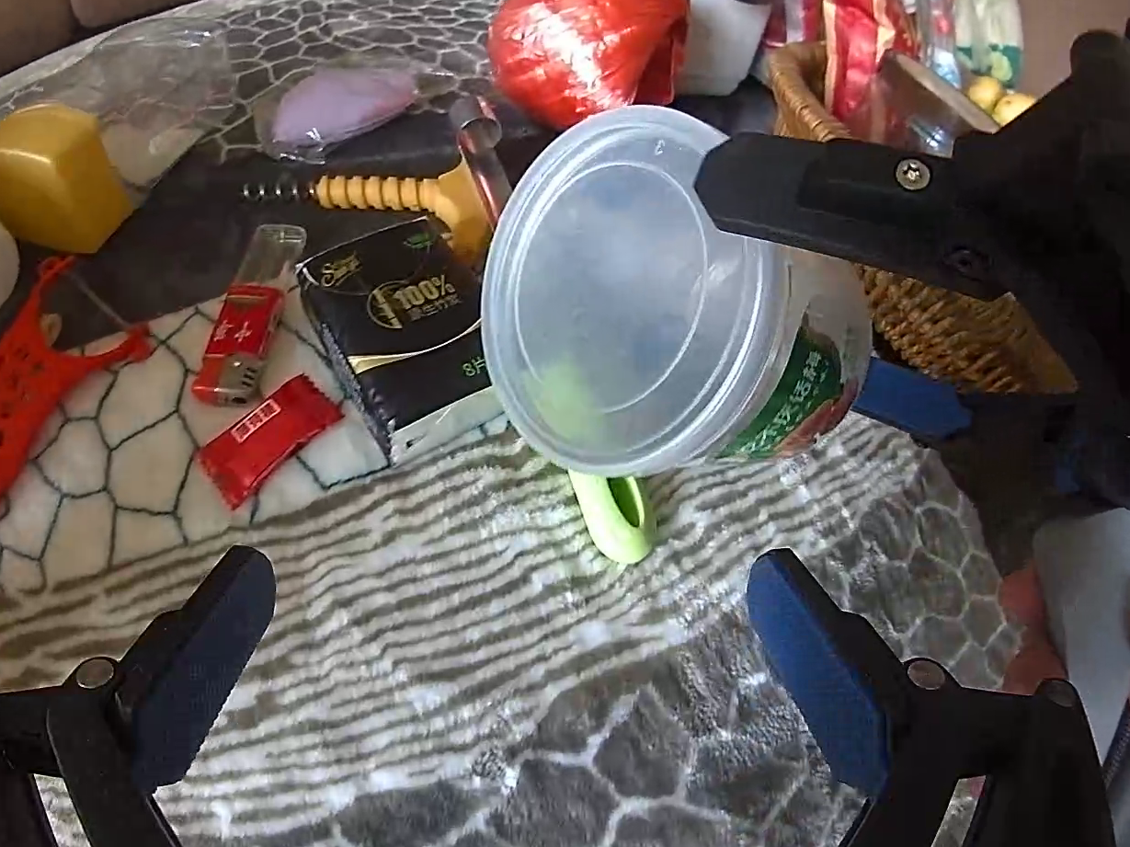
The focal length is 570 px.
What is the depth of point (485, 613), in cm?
15.0
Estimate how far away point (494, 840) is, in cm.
11.4
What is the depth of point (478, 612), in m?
0.15
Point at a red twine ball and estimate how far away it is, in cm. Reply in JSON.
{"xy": [587, 46], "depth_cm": 22.1}
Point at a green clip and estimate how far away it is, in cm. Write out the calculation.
Position in the image: (615, 515)
Endpoints: (584, 524), (644, 500)
Apparent size = √((644 - 584)² + (524 - 500)²) = 65 px
Real size ≈ 2.0 cm
Distance = focal length · real size / apparent size = 570 · 2.0 / 65 = 17.5 cm
